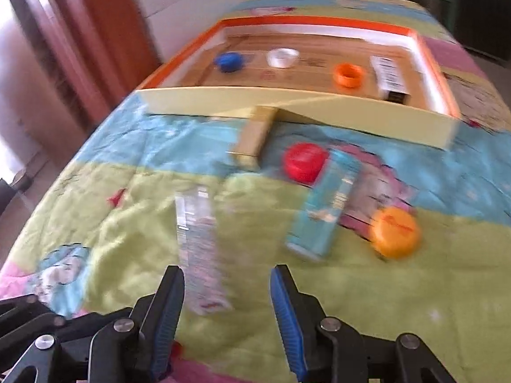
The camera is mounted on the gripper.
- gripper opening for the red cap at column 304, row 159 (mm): 28
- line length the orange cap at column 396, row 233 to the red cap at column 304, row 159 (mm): 79
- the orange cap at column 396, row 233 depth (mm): 134
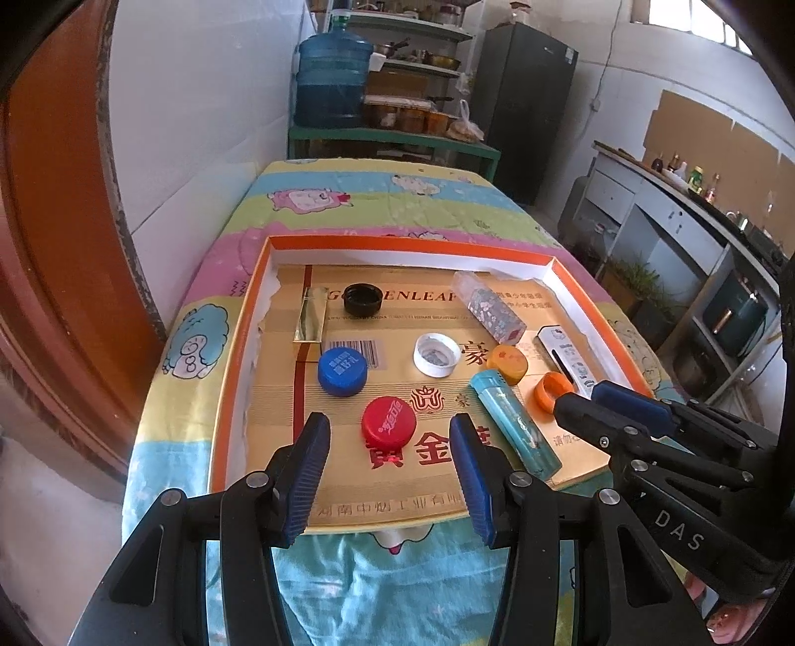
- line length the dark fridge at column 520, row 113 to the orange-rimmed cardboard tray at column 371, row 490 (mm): 2348
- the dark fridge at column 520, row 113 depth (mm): 1552
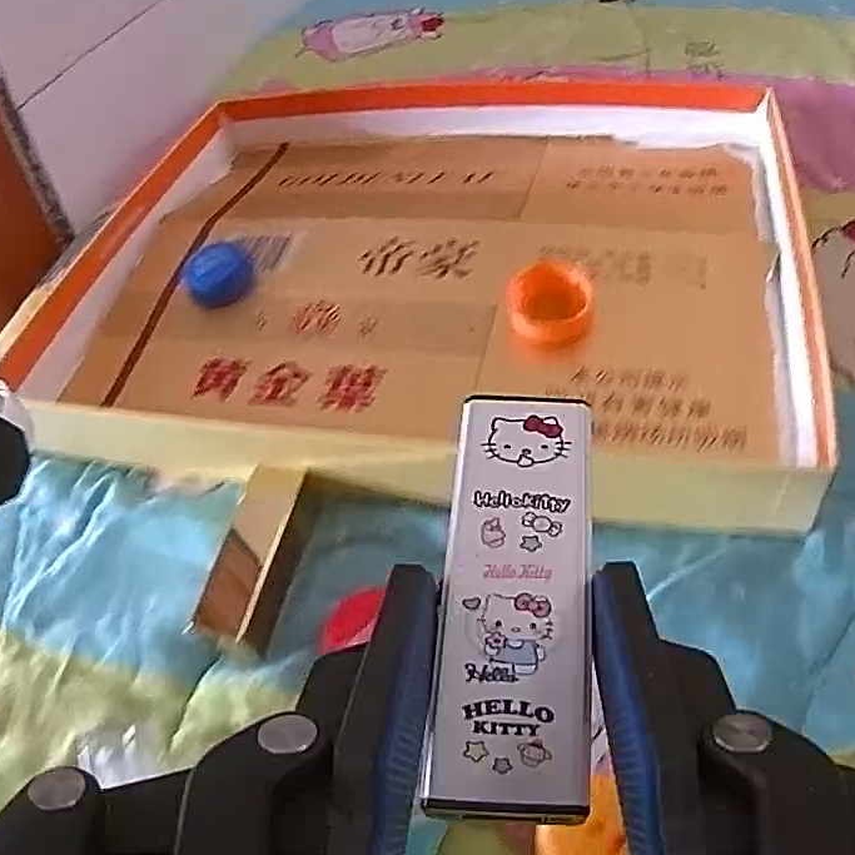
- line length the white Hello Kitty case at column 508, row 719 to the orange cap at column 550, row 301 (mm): 194
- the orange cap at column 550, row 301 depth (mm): 282
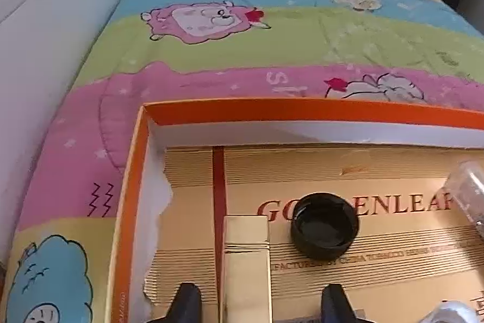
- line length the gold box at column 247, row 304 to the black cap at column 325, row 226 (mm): 53
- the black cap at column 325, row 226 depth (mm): 147
